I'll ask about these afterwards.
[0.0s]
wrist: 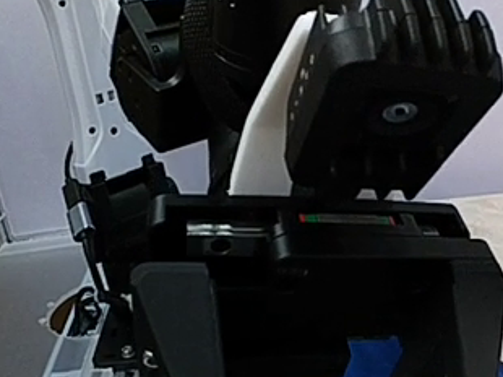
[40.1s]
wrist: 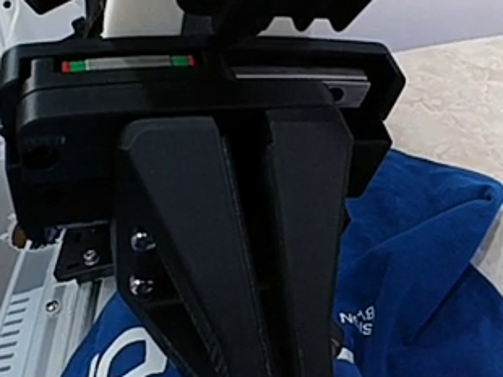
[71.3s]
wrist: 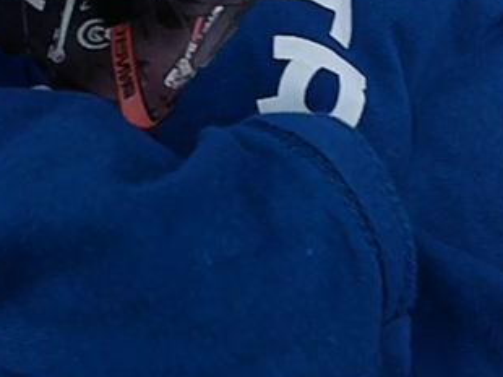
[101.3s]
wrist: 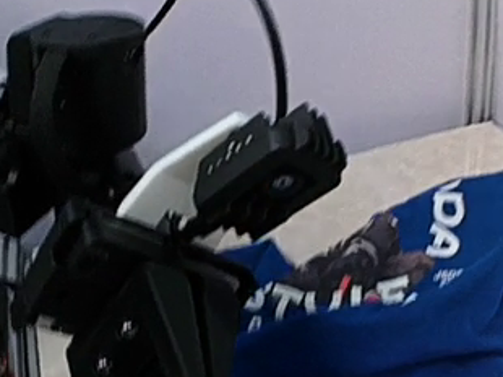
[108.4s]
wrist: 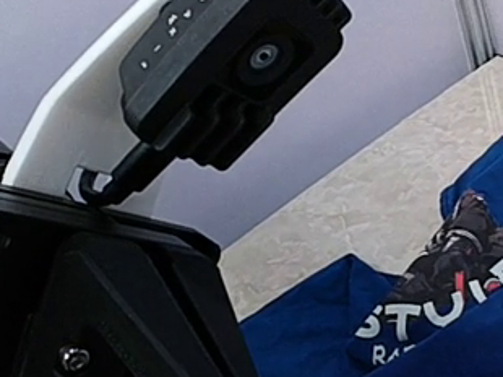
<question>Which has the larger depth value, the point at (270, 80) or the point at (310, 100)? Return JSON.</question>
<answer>{"estimate": "point at (310, 100)"}</answer>
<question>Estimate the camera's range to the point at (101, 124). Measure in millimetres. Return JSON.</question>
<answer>{"estimate_mm": 138}</answer>
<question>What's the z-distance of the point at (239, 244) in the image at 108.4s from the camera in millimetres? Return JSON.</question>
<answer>{"estimate_mm": 644}</answer>
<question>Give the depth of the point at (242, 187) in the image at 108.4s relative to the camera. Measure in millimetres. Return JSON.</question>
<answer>{"estimate_mm": 696}</answer>
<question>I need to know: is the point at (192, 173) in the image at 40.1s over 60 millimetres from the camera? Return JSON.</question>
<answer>{"estimate": true}</answer>
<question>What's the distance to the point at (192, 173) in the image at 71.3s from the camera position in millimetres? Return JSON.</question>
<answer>{"estimate_mm": 93}</answer>
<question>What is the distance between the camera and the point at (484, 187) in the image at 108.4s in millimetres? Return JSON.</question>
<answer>{"estimate_mm": 420}</answer>
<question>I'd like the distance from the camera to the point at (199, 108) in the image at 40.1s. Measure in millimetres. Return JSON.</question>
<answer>{"estimate_mm": 112}</answer>
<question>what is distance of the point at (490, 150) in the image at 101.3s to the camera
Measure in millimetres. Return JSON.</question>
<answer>{"estimate_mm": 742}</answer>
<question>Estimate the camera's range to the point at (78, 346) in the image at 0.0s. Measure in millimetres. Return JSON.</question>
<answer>{"estimate_mm": 481}</answer>
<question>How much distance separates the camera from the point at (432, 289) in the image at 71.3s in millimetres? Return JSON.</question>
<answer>{"estimate_mm": 142}</answer>
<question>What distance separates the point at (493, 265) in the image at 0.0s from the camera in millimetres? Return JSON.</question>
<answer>{"estimate_mm": 152}</answer>
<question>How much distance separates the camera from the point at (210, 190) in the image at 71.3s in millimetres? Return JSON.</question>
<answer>{"estimate_mm": 92}</answer>
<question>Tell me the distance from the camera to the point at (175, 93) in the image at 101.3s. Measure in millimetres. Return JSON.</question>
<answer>{"estimate_mm": 690}</answer>
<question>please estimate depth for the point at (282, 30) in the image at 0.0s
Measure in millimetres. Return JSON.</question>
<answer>{"estimate_mm": 188}</answer>
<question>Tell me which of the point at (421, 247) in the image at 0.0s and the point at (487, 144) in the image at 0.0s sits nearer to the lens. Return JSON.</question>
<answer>{"estimate": "point at (421, 247) in the image at 0.0s"}</answer>
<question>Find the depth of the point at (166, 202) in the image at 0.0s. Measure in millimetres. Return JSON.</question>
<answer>{"estimate_mm": 156}</answer>
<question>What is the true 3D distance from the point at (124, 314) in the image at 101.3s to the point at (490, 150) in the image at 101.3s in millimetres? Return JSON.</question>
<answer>{"estimate_mm": 678}</answer>
